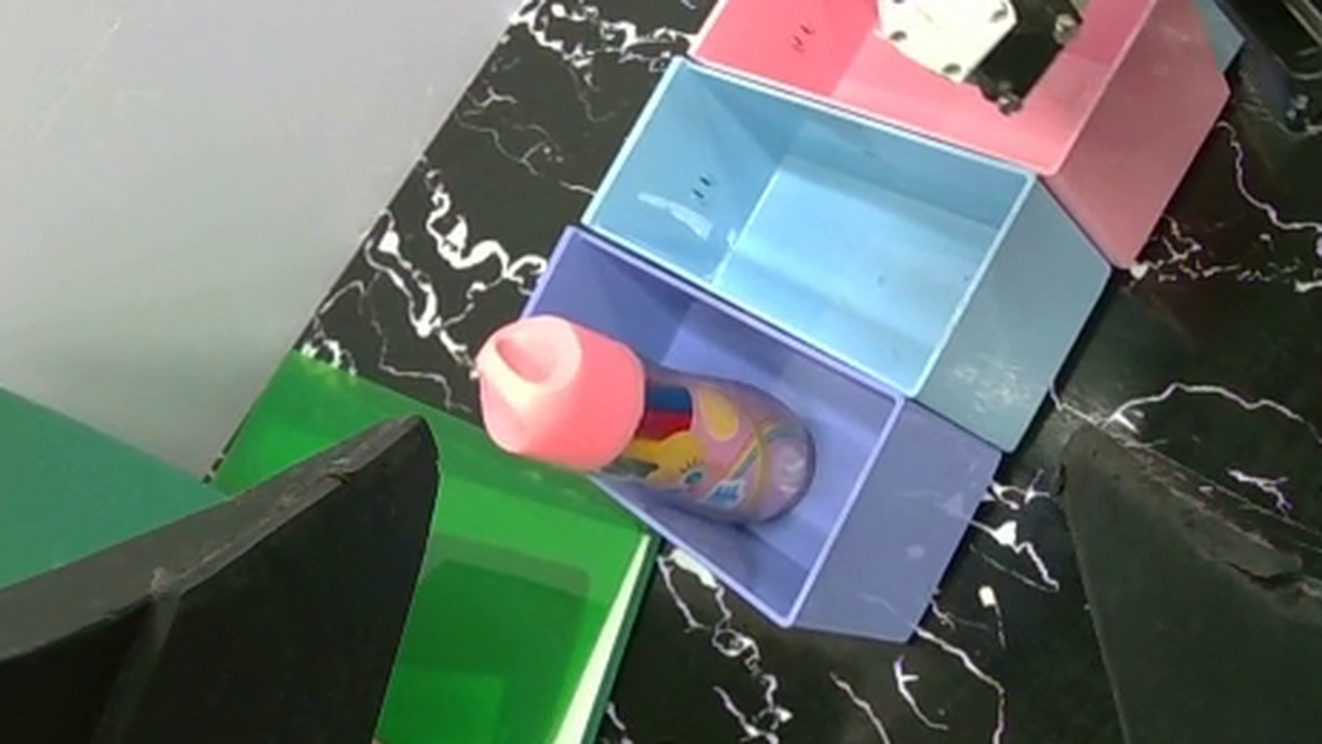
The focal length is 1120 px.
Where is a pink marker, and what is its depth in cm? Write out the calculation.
Location: (570, 402)
Endpoints: (624, 478), (661, 366)
Size in the image = sqrt((661 - 624)^2 + (478 - 366)^2) = 118 px
Actual size: about 3.6 cm
Depth = focal length * actual size / size in the image = 1120 * 3.6 / 118 = 34.2 cm
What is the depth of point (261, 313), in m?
0.636
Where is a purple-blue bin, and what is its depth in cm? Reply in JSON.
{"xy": [851, 562], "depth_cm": 32.4}
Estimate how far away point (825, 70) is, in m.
0.467
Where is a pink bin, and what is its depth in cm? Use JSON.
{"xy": [1111, 130], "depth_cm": 32.7}
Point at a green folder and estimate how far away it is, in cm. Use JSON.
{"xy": [539, 562], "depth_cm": 47.2}
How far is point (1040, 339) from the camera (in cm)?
35.2
